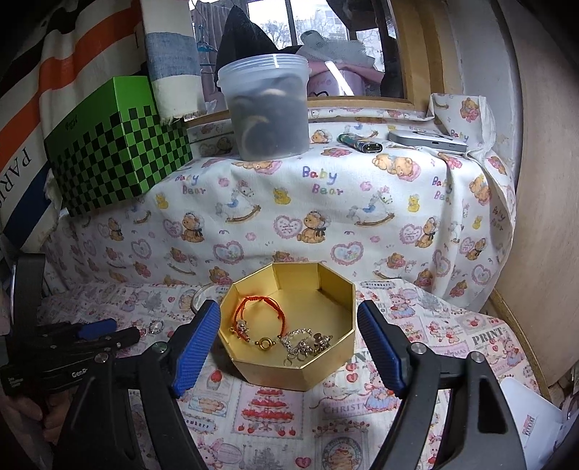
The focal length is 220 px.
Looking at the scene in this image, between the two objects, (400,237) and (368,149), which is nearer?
(368,149)

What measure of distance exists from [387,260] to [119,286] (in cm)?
39.3

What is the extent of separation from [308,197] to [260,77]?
4.82 inches

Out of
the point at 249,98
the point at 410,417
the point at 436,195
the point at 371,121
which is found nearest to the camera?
the point at 410,417

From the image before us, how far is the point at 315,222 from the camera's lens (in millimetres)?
219

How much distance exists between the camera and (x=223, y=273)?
26.2 centimetres

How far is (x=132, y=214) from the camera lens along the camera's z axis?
22.3 centimetres

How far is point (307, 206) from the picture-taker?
0.209m

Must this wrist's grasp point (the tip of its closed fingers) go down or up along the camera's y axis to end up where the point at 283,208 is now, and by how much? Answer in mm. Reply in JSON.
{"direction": "up", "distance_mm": 71}

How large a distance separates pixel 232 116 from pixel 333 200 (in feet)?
0.428

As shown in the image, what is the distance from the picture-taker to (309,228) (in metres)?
0.224

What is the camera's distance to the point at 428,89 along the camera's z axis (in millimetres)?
243

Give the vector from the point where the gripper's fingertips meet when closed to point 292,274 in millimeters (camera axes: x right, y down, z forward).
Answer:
(2, -3, 108)

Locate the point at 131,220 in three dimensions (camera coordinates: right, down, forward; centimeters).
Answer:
(-19.9, -2.9, 22.8)

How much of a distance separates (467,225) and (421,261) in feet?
0.243

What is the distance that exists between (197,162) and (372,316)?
26.1cm

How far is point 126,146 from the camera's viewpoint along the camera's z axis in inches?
6.08

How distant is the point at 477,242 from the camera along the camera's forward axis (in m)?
0.212

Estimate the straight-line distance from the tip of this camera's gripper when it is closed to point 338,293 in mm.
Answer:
98

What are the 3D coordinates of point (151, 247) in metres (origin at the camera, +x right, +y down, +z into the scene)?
(-0.180, 0.004, 0.249)

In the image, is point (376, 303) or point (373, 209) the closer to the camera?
point (373, 209)

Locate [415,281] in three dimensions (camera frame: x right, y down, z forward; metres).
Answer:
(0.161, 0.048, 0.250)

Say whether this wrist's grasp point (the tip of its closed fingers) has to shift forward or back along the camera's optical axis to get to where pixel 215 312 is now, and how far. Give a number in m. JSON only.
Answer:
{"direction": "back", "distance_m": 0.025}

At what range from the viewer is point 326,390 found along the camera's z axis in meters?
0.145

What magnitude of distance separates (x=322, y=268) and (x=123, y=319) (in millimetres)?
265

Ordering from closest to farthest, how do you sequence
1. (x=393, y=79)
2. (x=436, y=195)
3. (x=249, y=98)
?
1. (x=249, y=98)
2. (x=436, y=195)
3. (x=393, y=79)

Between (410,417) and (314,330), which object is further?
(314,330)
